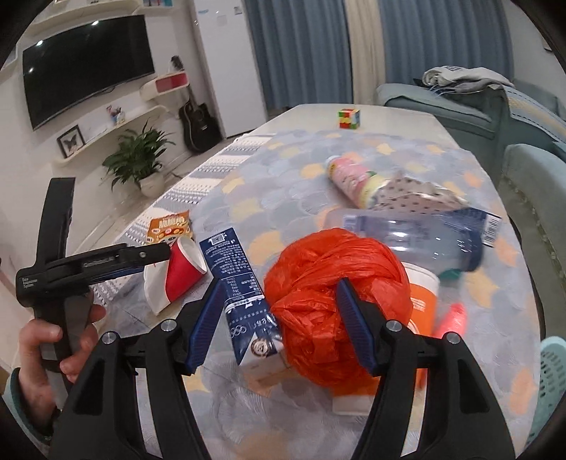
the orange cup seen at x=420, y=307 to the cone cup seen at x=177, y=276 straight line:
22.2 cm
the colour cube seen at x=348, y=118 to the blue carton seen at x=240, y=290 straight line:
61.2 cm
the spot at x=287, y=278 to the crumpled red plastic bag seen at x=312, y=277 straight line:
2.1 cm
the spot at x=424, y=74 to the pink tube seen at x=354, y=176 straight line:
158.2 cm
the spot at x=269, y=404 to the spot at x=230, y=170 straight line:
44.2 cm
